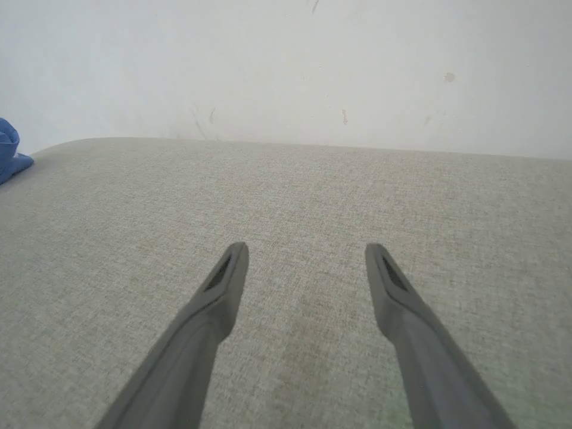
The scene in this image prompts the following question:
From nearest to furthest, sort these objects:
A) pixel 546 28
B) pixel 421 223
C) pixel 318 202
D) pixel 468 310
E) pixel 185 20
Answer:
1. pixel 468 310
2. pixel 421 223
3. pixel 318 202
4. pixel 546 28
5. pixel 185 20

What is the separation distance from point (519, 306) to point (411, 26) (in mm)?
299

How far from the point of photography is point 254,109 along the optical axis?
458 mm

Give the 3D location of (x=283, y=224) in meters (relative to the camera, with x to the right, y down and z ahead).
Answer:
(-0.002, 0.007, 0.197)

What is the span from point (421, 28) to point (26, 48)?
2.535ft

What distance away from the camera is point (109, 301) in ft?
0.53

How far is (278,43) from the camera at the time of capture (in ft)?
1.24

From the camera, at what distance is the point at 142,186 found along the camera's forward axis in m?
0.29

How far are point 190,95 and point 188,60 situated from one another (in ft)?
0.19

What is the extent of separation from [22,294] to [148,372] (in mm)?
177

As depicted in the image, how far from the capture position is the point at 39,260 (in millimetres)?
209

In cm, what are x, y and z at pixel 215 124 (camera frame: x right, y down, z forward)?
(-12.2, -15.4, 51.5)

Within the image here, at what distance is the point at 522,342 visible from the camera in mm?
107

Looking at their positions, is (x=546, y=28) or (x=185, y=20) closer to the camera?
(x=546, y=28)

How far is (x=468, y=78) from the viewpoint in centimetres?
30.2

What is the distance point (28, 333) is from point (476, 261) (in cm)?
23.4

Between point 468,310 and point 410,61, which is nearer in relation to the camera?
point 468,310

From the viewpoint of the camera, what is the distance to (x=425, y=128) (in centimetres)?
35.4

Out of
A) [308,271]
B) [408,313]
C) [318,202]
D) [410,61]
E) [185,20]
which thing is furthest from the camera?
[185,20]

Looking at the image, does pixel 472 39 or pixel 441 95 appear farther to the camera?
pixel 441 95

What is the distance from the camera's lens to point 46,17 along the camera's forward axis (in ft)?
1.77

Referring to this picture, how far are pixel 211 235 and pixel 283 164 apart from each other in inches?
4.67

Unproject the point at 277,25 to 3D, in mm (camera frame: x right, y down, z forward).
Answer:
(-10, -234, 363)
